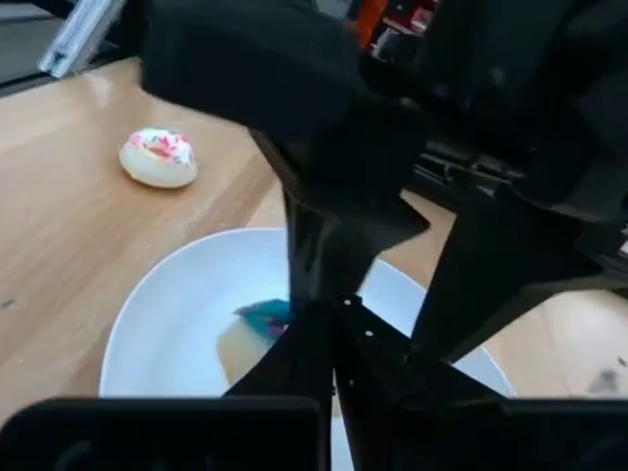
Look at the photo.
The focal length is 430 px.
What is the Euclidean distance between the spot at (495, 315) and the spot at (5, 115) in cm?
30 centimeters
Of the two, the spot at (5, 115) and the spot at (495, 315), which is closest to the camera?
the spot at (495, 315)
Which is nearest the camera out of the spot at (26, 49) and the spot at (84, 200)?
the spot at (84, 200)
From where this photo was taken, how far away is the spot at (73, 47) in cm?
33 centimeters
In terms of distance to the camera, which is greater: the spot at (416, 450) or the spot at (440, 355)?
the spot at (440, 355)
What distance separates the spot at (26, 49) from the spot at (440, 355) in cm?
255 centimeters
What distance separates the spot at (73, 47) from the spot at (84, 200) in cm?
17 centimeters
